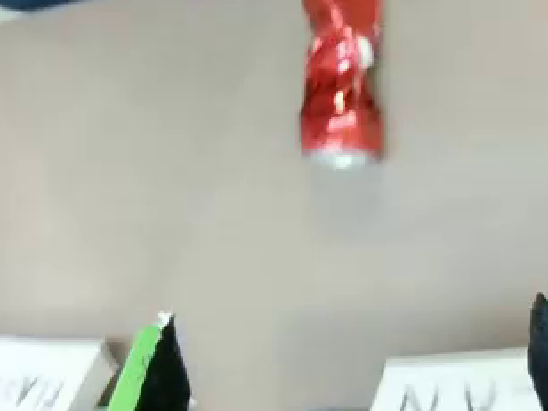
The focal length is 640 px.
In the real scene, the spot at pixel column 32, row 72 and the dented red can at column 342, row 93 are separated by 31.5 centimetres, point to point.
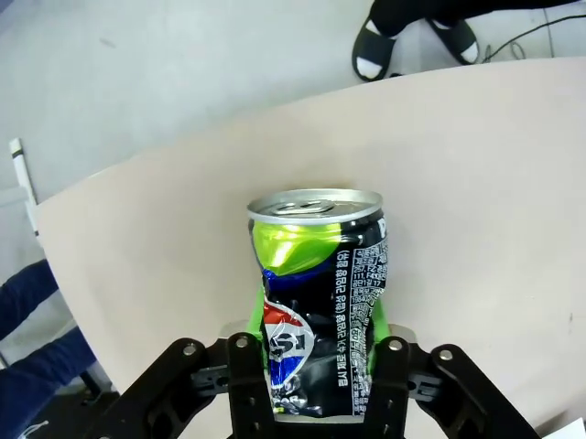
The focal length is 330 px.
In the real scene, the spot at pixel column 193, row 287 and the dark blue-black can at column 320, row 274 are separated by 8.9 centimetres, point to point.
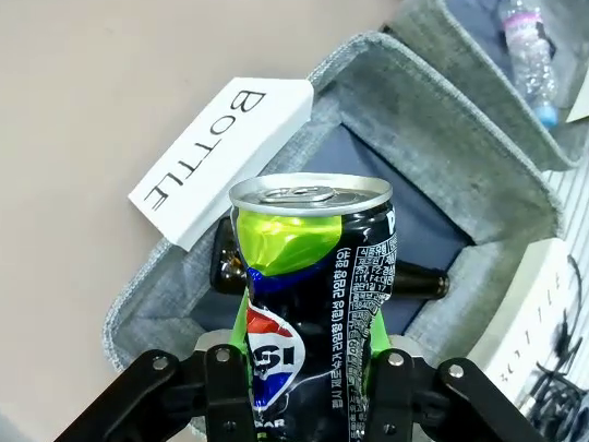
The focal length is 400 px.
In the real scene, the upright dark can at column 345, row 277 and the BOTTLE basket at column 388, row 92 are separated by 24.2 centimetres, point to point.
